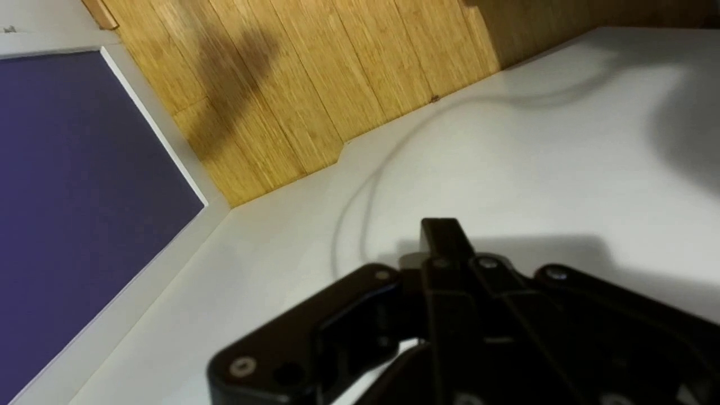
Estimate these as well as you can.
the purple wall located at (85, 197) z distance from camera: 79.8 cm.
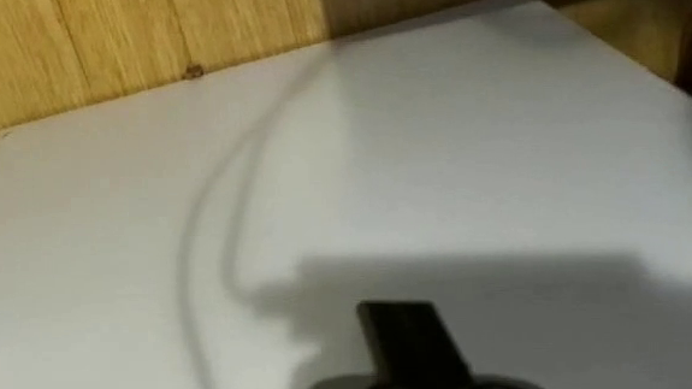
the surface at (268, 86) z distance from camera: 102.8 cm.
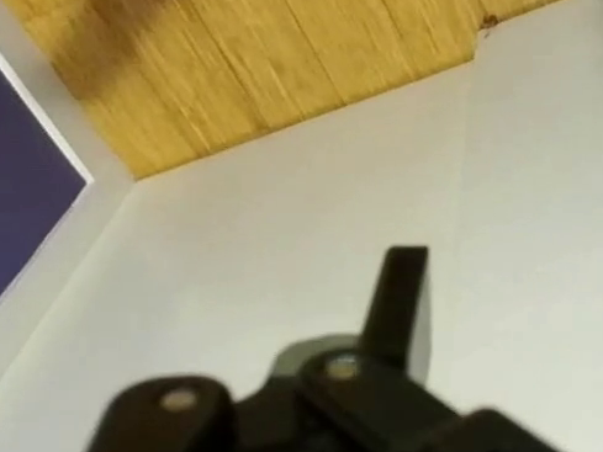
the surface at (131, 10) z distance from camera: 146.6 cm.
